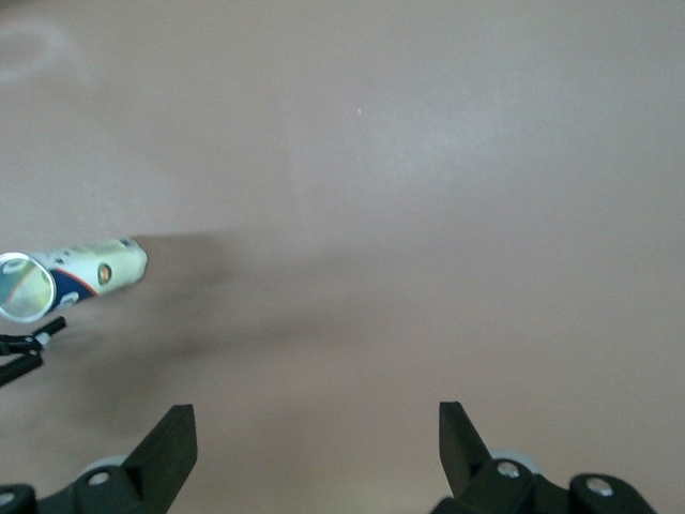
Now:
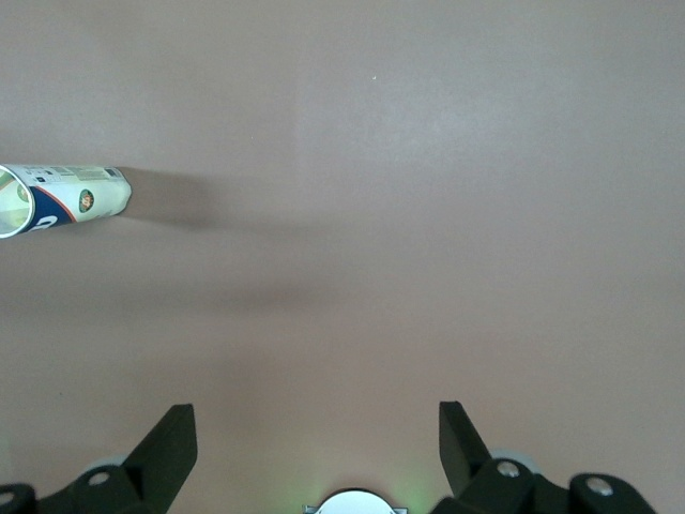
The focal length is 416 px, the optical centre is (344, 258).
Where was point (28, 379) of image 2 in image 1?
[73, 455]
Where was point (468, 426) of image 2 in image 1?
on the gripper
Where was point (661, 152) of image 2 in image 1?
[662, 130]
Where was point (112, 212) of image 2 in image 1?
[131, 280]
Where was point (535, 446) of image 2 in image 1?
[594, 455]
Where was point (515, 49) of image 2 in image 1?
[491, 59]
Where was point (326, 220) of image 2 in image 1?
[336, 254]
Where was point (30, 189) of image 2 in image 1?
[50, 271]
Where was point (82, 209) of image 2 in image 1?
[102, 282]
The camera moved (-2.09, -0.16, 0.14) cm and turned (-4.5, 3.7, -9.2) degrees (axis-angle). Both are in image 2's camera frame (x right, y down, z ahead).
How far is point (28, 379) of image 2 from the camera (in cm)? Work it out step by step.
Same point in image 1: (73, 455)
Lens distortion: small
Without the rotation = (73, 455) rotated by (4.5, -3.7, 9.2) degrees = (16, 377)
Shift in x = 16 − 28 = -12 px
Pixels from centre = 16 − 344 = -328 px
Depth = (focal length × move right − pixels from centre × move ahead) / shift = (416 × (-2.09) − (-328) × 0.14) / (-12) = (-869.44 − (-45.92)) / (-12) = -823.52 / (-12) = 68.6 cm
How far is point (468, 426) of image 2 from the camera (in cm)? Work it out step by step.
Same point in image 1: it moves with the camera, so can't triangulate
Depth by eye ≈ 12.8 cm
